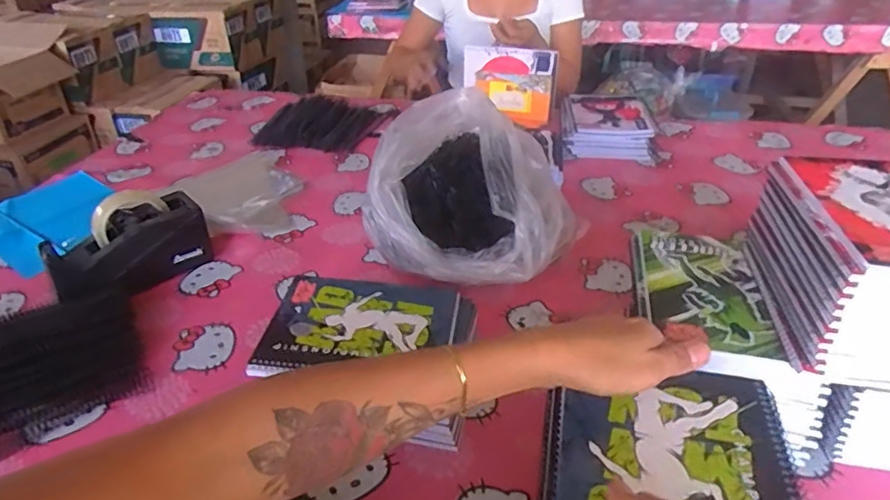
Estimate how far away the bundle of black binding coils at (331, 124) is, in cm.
125.2
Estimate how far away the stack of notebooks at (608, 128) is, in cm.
116.4
